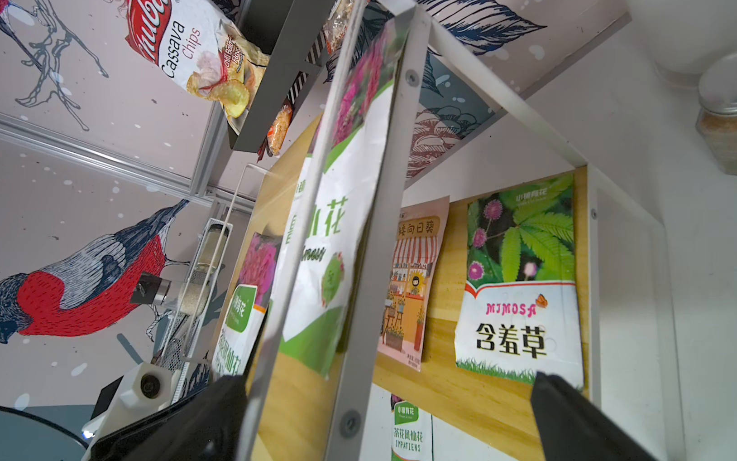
1. how far away is point (x=364, y=335) from point (x=560, y=204)
Options: 64 mm | 198 mm | 112 mm
198 mm
2. camera to point (x=569, y=11) distance pls
Options: 254 mm | 422 mm
422 mm
3. Could you estimate how much farther point (x=395, y=354) is from the camera than point (x=560, y=204)?
Options: 345 mm | 206 mm | 73 mm | 123 mm
123 mm
4. how far away is point (x=176, y=311) from the camera in this shot
Options: 1367 mm | 685 mm
685 mm
